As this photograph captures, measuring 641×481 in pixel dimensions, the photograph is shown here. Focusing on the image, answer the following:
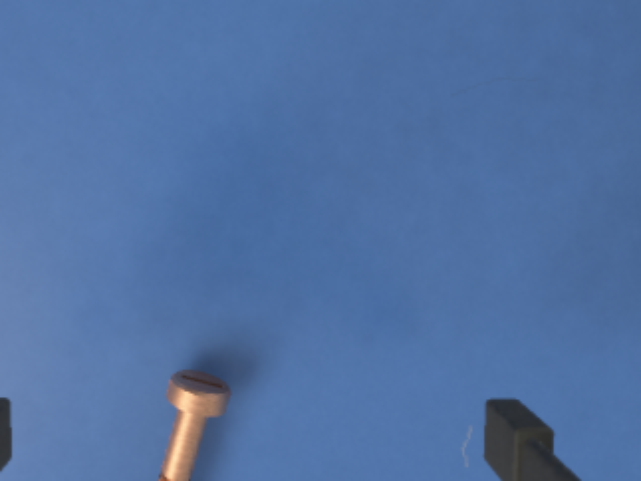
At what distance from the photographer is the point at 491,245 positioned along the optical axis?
167 mm

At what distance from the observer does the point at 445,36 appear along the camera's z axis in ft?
0.52

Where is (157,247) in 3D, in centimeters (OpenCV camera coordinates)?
(-4.1, 0.2, 15.5)

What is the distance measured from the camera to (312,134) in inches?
6.19

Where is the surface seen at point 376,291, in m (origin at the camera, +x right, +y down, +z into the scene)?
(0.014, 0.013, 0.165)

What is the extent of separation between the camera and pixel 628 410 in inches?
7.02

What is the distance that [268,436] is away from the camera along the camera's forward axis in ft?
0.54

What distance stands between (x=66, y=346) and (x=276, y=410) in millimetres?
56

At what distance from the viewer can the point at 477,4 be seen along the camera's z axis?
0.16m

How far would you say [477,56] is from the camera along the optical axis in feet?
0.53

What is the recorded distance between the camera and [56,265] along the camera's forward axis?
0.15 meters

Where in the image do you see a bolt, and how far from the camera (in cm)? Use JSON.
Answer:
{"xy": [185, 440], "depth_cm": 15.1}
